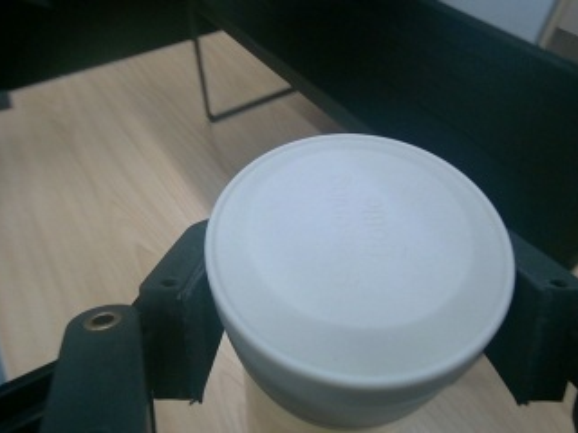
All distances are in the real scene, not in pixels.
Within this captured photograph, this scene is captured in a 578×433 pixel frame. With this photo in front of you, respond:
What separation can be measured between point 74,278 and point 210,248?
41.5 cm

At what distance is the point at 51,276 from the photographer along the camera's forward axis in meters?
0.436

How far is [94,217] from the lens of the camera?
49.0cm

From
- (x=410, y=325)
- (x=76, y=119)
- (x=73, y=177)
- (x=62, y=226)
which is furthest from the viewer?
(x=76, y=119)

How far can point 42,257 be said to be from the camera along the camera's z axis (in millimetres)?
453

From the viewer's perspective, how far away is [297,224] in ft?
0.283

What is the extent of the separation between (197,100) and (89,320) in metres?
0.625

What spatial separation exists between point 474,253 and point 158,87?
2.254ft

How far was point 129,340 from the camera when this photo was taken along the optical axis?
0.218 feet

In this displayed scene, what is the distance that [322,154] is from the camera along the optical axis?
101 millimetres

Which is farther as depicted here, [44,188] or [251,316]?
[44,188]

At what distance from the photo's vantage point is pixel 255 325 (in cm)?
7.3

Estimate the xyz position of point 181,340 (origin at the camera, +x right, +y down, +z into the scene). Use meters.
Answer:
(-0.021, 0.024, 0.078)

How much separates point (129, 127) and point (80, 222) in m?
0.188

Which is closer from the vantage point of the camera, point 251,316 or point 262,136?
point 251,316

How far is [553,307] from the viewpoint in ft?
0.245

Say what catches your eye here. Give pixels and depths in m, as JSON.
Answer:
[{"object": "lid", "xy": [360, 258], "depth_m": 0.082}]

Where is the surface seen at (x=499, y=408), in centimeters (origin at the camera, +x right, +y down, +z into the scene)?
(18.8, 17.2, 33.9)
